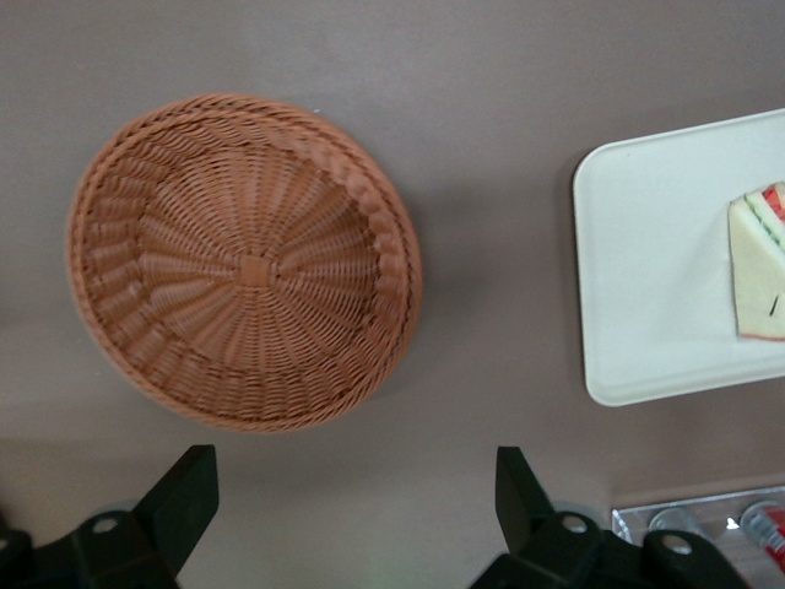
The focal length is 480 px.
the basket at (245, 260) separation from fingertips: 0.306 m.
